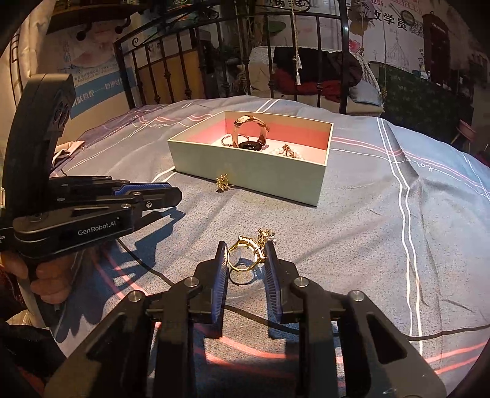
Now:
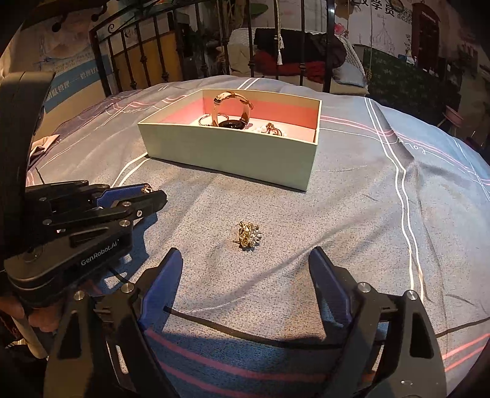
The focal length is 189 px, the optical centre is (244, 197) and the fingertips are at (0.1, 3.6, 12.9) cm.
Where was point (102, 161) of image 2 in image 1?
[131, 171]
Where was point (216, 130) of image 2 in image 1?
[237, 151]
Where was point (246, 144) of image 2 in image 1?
[264, 164]
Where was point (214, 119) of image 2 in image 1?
[234, 140]
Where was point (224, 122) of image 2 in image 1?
[243, 142]
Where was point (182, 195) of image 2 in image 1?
[209, 204]
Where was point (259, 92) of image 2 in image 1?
[276, 116]
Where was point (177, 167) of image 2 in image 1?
[203, 182]
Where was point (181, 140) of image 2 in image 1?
[206, 158]
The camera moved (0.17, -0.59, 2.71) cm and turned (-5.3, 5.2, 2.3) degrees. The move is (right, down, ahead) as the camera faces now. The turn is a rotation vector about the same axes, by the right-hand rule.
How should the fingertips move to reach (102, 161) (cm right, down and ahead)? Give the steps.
In image 1: (131, 171)
Lens distortion: too large to triangulate
Estimated depth ≈ 21.5 cm
Right of the camera ≈ -20.6 cm
Down from the camera ≈ -5.3 cm
From the fingertips = (right, down, depth) − fingertips = (-20.6, -5.3, 21.5) − (0.1, 3.6, 12.9) = (-20.7, -8.9, 8.6) cm
Is that point where the fingertips would close? no
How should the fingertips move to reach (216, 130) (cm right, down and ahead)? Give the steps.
In image 1: (237, 151)
Lens distortion: small
Corrected for the turn = (237, 151) rotated by (5.3, -5.2, -2.3) degrees = (217, 132)
Disparity in y = 132 − 130 = 2 px, too small to triangulate
Estimated depth ≈ 15.4 cm
Right of the camera ≈ -2.3 cm
Down from the camera ≈ -5.8 cm
From the fingertips = (right, down, depth) − fingertips = (-2.3, -5.8, 15.4) − (0.1, 3.6, 12.9) = (-2.4, -9.4, 2.5) cm
Is that point where the fingertips would close? no
